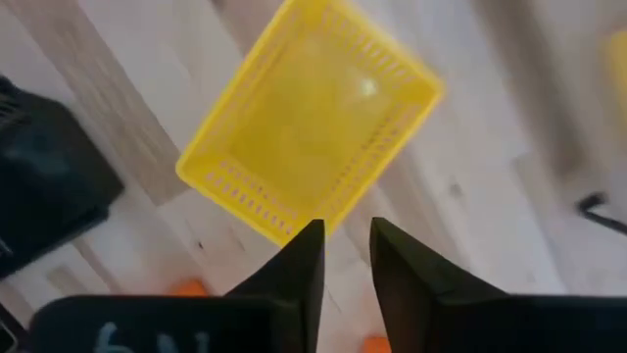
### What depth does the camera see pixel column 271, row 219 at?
22.8 cm

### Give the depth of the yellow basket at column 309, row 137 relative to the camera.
25.2 cm

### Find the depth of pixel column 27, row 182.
25.5 cm

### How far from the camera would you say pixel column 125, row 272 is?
28.3 cm

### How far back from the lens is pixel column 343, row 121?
24.9 cm

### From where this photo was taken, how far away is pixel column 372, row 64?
22.3 cm

